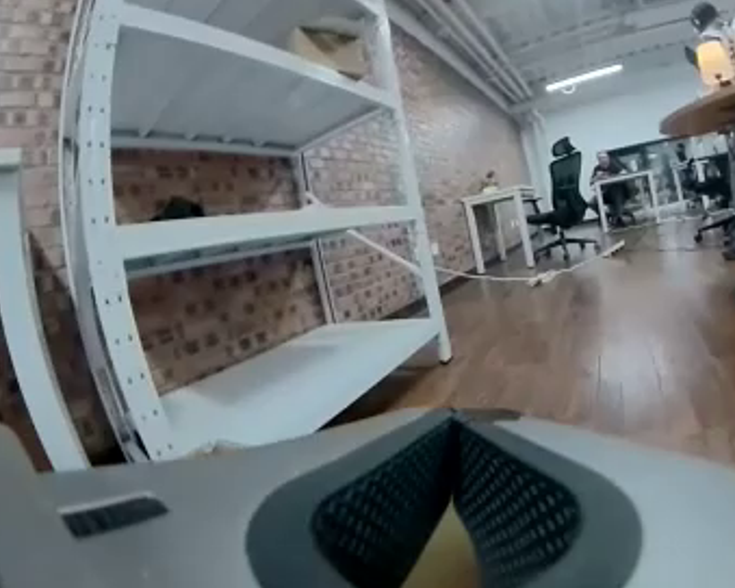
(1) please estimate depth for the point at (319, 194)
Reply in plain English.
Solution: Its depth is about 1.64 metres.
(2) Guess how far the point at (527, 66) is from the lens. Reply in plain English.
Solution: About 3.55 metres.
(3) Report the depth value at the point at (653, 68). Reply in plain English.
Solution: Roughly 3.08 metres from the viewpoint.
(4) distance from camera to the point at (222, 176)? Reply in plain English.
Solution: 1.25 metres, roughly.
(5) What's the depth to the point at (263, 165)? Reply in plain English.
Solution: That's 1.39 metres.
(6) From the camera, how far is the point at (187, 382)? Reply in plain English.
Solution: 1.13 metres.
